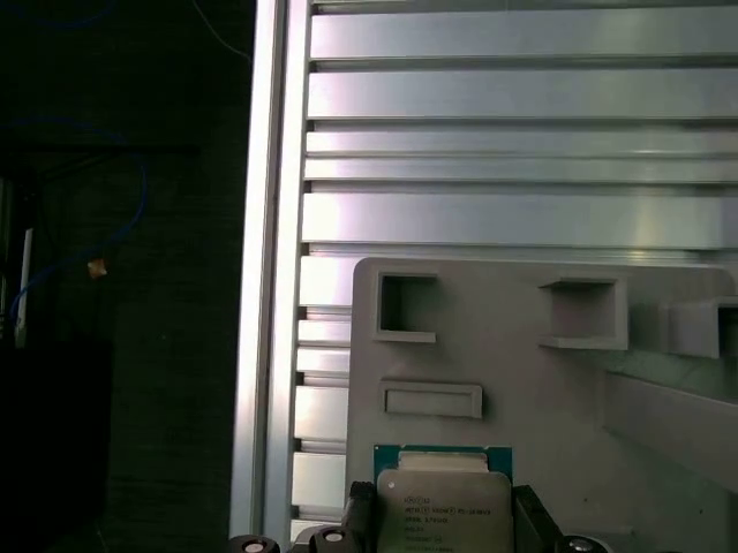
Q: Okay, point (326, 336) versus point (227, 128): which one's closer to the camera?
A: Point (326, 336).
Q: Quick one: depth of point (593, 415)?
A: 25.5 centimetres.
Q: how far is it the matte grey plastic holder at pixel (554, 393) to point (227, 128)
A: 111.9 centimetres.
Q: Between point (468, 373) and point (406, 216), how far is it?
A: 10.1 centimetres.
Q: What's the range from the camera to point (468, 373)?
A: 26.2 centimetres.
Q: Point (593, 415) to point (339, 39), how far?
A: 27.6 centimetres.
